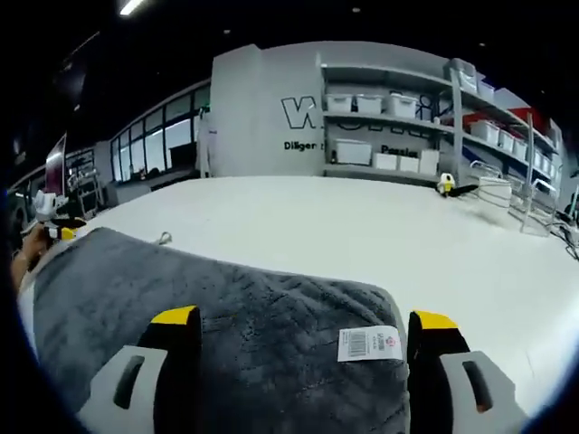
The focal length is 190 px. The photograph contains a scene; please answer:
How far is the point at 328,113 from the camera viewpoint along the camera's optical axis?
1689mm

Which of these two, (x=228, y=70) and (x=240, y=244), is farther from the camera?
(x=228, y=70)

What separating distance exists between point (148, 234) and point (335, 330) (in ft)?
1.283

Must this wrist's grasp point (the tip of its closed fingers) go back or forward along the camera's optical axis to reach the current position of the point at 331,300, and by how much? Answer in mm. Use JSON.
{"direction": "forward", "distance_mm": 37}

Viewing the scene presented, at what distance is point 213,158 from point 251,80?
50.69 inches

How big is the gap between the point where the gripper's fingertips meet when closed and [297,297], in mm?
47

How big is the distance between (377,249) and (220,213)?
1.109 ft

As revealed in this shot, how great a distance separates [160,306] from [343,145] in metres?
2.095

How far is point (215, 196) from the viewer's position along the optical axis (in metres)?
0.568

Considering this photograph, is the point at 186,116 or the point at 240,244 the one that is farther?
the point at 186,116

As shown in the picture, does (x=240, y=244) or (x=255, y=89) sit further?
(x=255, y=89)

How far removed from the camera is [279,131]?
7.786 ft

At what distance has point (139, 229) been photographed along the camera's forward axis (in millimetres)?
333

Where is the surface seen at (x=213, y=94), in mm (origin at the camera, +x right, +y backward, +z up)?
(-1303, -2146, 1962)

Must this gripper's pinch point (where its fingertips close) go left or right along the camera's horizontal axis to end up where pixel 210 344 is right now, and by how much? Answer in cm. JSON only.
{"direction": "left", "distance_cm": 8.2}

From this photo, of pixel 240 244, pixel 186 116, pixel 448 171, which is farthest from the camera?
pixel 186 116

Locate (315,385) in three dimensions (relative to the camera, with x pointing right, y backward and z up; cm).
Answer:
(1.0, -9.0, -10.3)

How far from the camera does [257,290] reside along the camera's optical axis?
179mm

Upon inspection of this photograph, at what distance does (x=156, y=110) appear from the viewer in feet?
10.009

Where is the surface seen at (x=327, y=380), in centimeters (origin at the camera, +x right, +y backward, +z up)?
(1.8, -9.4, -10.1)

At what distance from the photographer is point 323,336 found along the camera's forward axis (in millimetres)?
129

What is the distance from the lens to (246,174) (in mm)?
2660

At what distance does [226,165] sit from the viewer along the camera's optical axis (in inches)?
102.60

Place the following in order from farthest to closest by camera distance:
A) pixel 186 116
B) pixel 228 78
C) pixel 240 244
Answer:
pixel 186 116
pixel 228 78
pixel 240 244

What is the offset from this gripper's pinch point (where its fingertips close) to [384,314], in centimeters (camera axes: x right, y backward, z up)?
(6.2, -1.5, -2.2)

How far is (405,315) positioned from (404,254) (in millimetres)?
117

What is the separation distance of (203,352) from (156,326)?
62mm
